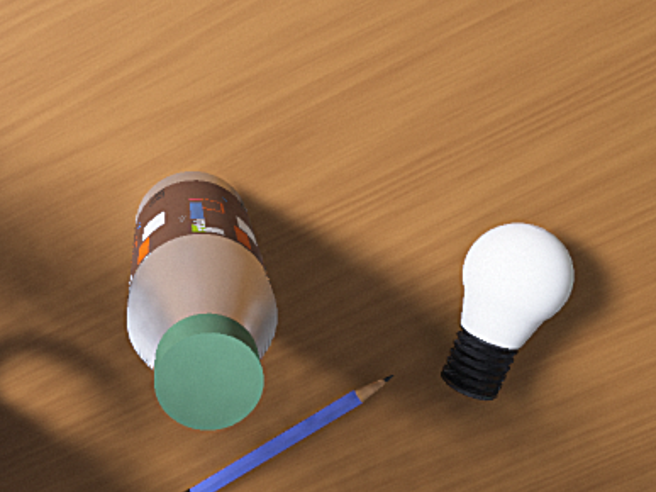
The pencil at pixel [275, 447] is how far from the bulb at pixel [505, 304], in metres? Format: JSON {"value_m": 0.123}
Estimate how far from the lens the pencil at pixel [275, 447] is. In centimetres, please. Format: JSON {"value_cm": 39.3}
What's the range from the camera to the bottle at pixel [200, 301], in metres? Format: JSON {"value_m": 0.244}
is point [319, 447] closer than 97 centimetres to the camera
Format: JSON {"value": true}
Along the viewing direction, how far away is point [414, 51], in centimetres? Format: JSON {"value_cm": 35.2}
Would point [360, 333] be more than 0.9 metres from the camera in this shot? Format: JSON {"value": false}
